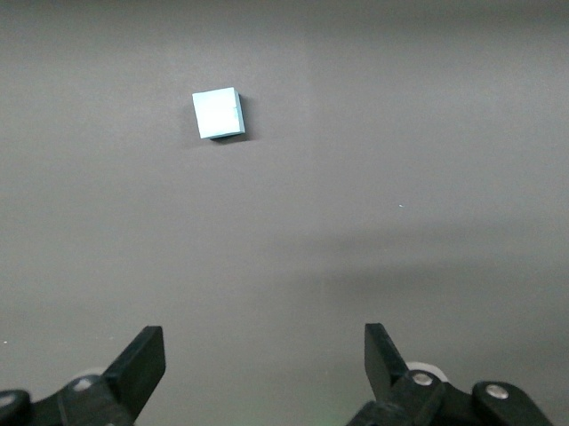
(1) Estimate how far from the lens pixel 353,231 is. Tell me briefly.
Solution: Along the camera's viewing axis, pixel 353,231 is 573 mm out.
(2) depth check: pixel 300,250 vs the light blue block at 218,114, which is farther
Tell me briefly.
Solution: Depth comparison of pixel 300,250 and the light blue block at 218,114: the farther is pixel 300,250.
(3) Does pixel 412,109 fall at a range of less than 700 mm from the camera?
Solution: Yes
(4) Please report the distance between the lens and pixel 484,182. Tell me briefly.
Solution: Looking through the camera, pixel 484,182 is about 560 mm away.
(5) How long would a straight line from pixel 484,182 to the light blue block at 218,114 be? Tell me briefly.
Solution: The light blue block at 218,114 lies at a distance from pixel 484,182 of about 436 mm.
(6) please estimate depth for pixel 400,111
Tell me briefly.
Solution: The camera is separated from pixel 400,111 by 539 mm.
